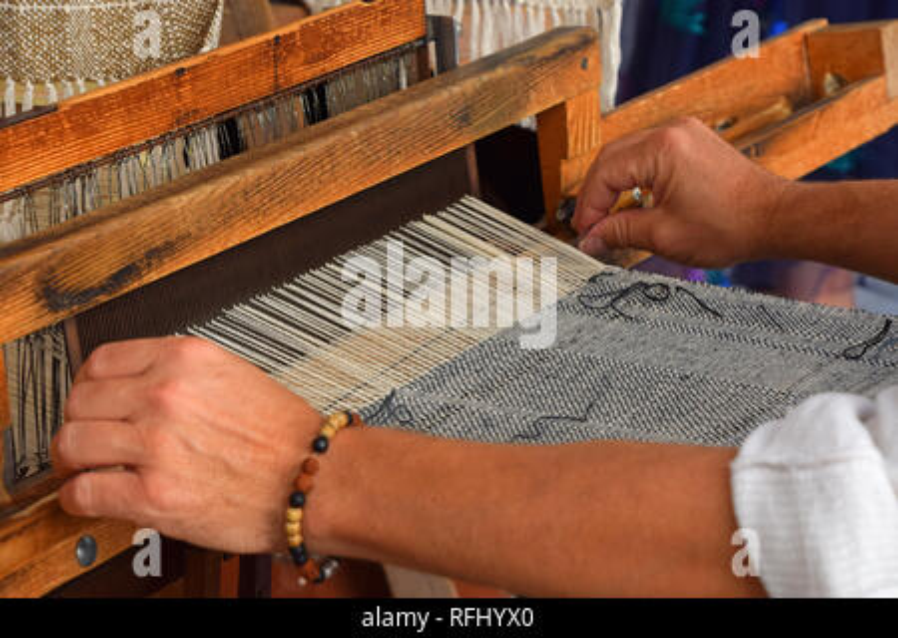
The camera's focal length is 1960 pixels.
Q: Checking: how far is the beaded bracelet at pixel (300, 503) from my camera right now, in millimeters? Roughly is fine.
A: 854
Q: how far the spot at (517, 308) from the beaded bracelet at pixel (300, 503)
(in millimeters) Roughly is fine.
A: 261
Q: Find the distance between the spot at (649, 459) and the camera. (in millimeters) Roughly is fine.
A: 833
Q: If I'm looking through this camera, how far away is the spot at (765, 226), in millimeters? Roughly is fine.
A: 1115
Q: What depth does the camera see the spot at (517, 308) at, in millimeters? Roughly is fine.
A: 1078
